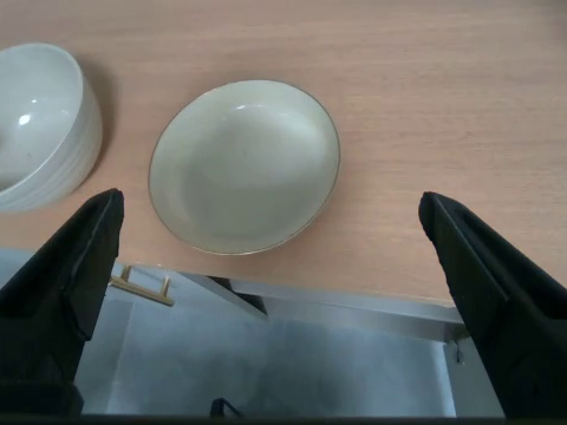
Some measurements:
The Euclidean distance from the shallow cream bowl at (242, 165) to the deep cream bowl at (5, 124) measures 23.5 cm.
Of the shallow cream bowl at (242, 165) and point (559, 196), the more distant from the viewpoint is the shallow cream bowl at (242, 165).
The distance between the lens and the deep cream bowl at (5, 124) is 34.1 cm.
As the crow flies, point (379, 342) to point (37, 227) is 79.7 cm.
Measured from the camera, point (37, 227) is 32.2 cm away.
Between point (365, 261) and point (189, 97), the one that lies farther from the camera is point (189, 97).
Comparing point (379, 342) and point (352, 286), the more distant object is point (379, 342).
